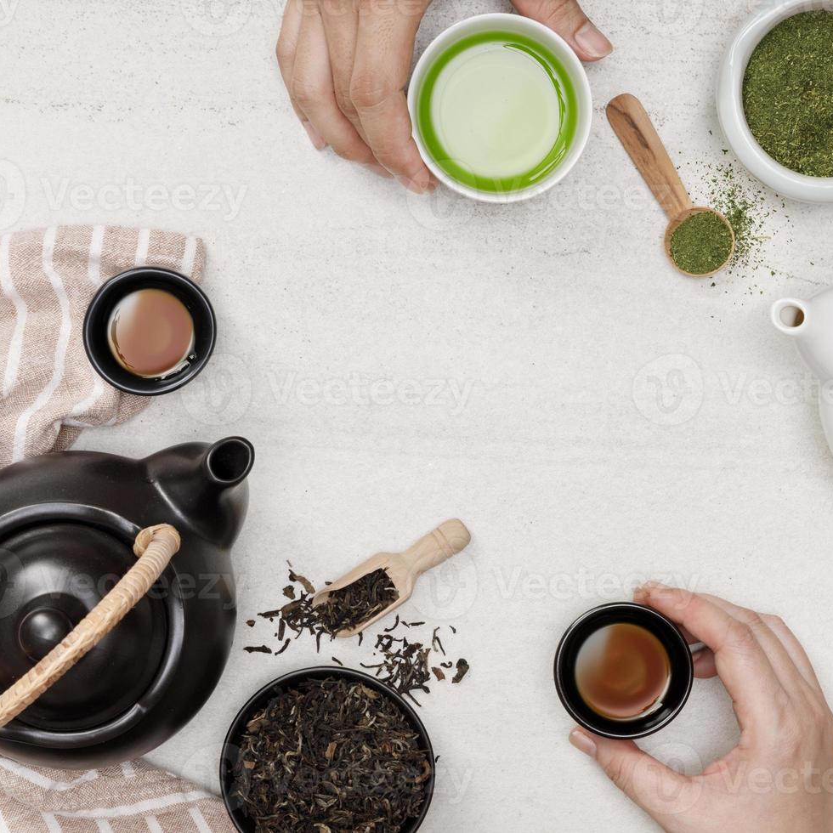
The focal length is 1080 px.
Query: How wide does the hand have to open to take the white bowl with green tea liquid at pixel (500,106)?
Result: About 81 mm.
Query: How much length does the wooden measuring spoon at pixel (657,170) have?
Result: Around 95 mm, longest side.
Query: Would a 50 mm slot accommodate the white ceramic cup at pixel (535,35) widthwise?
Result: no
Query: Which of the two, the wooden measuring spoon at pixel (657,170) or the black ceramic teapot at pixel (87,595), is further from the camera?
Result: The wooden measuring spoon is the more distant one.
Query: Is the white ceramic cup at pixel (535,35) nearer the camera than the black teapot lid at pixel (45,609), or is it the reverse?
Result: Going with the black teapot lid.
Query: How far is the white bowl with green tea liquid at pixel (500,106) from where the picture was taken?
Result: 491 mm or so.
